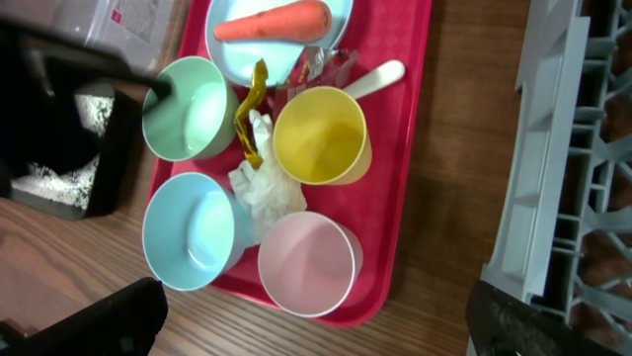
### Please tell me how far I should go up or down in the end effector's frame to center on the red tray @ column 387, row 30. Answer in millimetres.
up by 73

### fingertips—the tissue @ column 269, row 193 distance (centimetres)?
20.6

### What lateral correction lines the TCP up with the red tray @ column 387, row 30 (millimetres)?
right by 75

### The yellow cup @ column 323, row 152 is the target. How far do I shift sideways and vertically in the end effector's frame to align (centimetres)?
right by 0.9; down by 3.9

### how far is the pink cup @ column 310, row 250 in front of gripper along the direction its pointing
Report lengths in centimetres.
17.8

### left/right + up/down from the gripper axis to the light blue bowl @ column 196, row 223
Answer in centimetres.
left by 14.0; down by 13.6

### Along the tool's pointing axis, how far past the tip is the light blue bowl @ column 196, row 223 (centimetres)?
24.8

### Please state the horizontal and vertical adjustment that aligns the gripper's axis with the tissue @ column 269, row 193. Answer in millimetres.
left by 41; down by 65

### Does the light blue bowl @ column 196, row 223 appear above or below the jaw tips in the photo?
above

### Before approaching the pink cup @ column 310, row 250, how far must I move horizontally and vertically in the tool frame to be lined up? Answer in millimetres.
left by 3; down by 120

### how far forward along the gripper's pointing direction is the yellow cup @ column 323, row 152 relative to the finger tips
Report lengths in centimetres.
22.8

